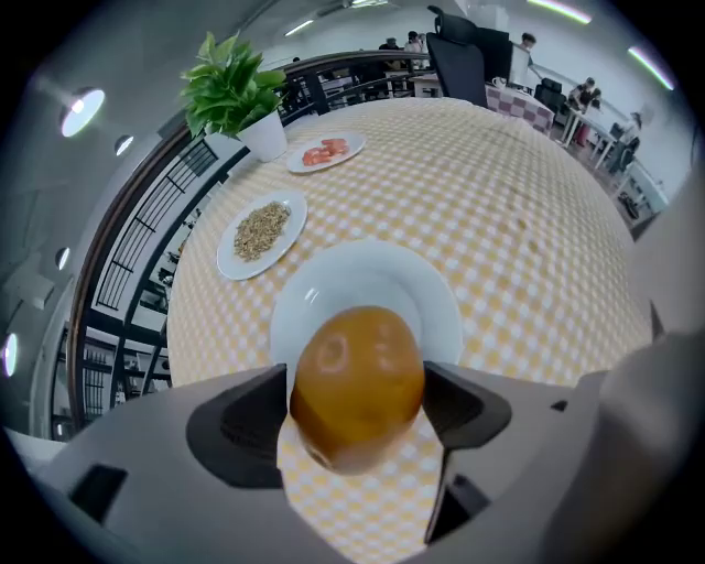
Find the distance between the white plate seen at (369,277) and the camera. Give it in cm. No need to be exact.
15 centimeters from the camera.
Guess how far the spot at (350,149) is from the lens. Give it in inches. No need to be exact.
Close to 10 inches.
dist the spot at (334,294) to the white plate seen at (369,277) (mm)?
About 36 millimeters.
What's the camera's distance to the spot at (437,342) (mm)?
It's roughly 113 millimeters from the lens.
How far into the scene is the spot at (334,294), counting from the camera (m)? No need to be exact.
I'd estimate 0.15 meters.
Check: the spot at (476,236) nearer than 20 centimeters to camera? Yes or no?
yes
